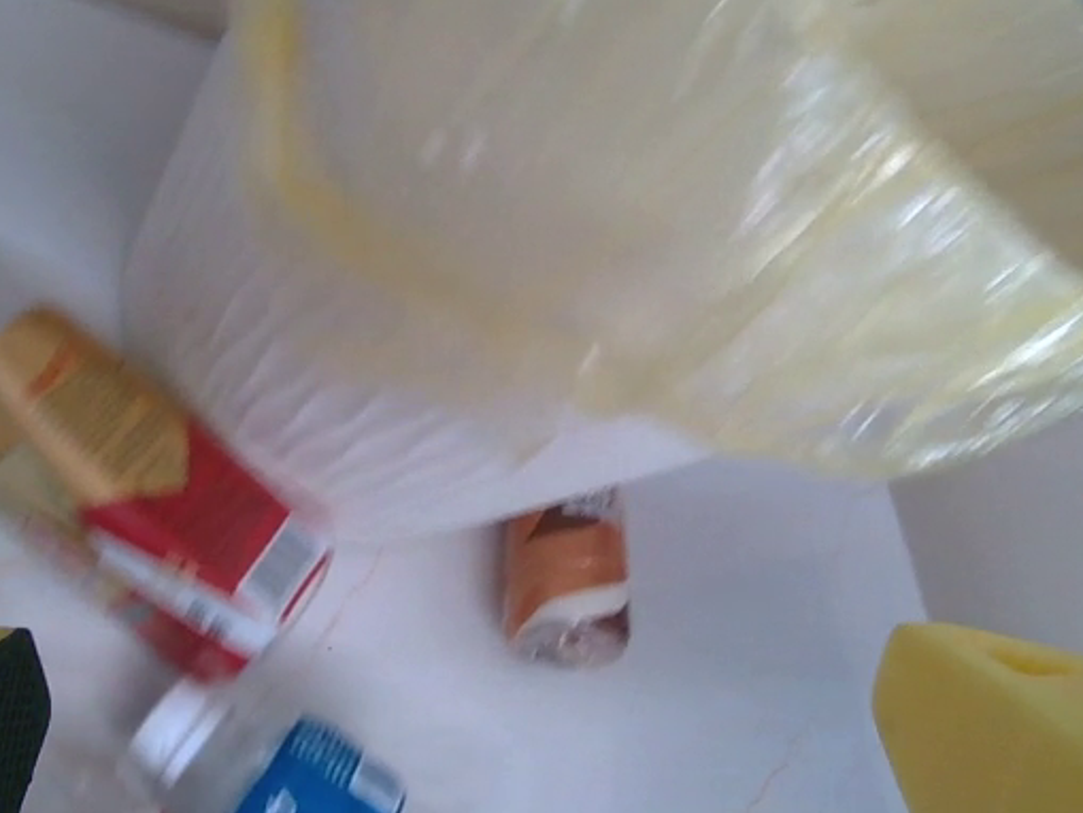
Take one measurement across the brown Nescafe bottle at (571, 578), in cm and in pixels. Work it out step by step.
True span ≈ 5.5 cm
Edges: (507, 578), (626, 578)
Span in the image = 626 − 507 = 119 px
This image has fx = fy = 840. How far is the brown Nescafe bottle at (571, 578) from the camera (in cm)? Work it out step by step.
Depth = focal length × true span ÷ span in the image = 840 × 5.5 ÷ 119 = 38.8 cm
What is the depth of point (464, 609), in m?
0.403
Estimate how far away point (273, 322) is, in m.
0.252
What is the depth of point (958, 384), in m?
0.158
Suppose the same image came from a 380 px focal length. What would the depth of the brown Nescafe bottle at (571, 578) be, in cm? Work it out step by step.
Depth = focal length × true span ÷ span in the image = 380 × 5.5 ÷ 119 = 17.6 cm
